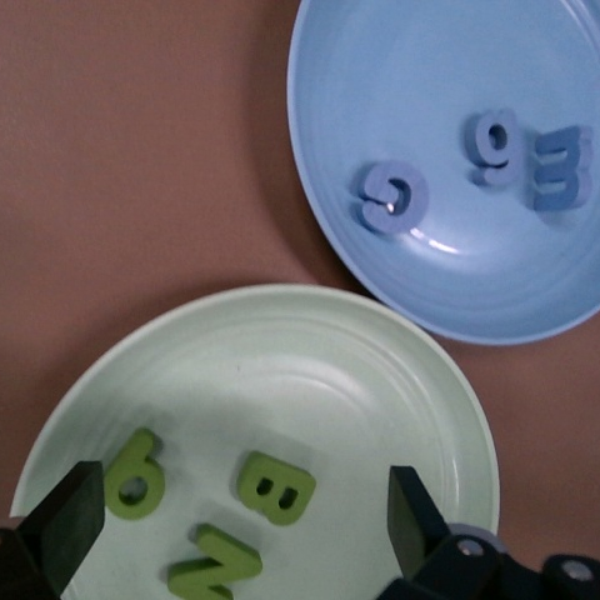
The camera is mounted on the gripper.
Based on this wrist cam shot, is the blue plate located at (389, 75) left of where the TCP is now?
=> No.
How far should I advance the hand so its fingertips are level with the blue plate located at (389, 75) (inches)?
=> 2.4
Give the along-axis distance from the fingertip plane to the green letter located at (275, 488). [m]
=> 0.036
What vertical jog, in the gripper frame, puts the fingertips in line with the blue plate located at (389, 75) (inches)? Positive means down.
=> -6.2
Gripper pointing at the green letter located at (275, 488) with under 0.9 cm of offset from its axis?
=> No.
